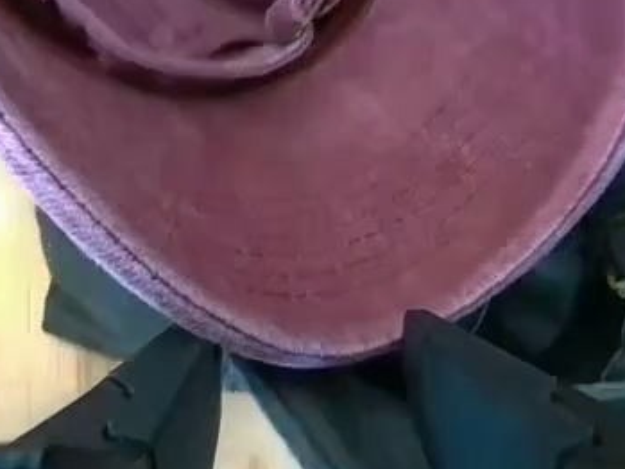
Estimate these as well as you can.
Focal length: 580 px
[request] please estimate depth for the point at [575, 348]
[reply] 146 mm
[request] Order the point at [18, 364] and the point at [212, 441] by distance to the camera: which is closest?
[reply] the point at [212, 441]
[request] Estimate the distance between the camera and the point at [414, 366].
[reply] 100 mm
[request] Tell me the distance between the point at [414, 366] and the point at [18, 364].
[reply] 117 mm
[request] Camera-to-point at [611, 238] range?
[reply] 154 mm
